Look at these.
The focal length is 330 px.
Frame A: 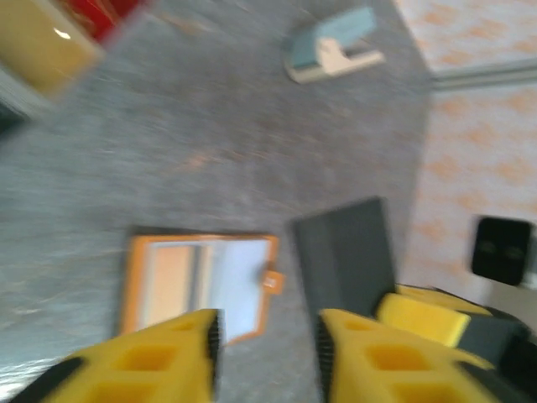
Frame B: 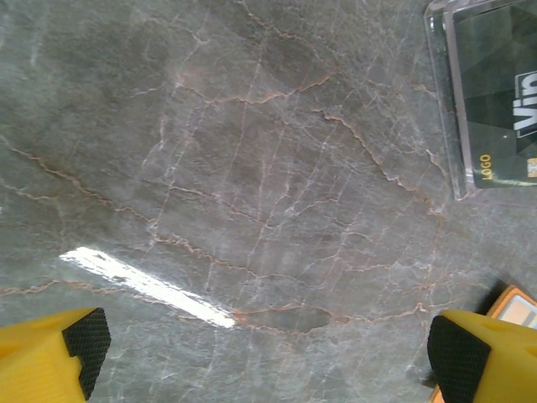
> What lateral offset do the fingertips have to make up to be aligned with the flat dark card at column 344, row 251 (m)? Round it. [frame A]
right by 0.04 metres
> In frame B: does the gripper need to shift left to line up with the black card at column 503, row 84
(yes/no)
no
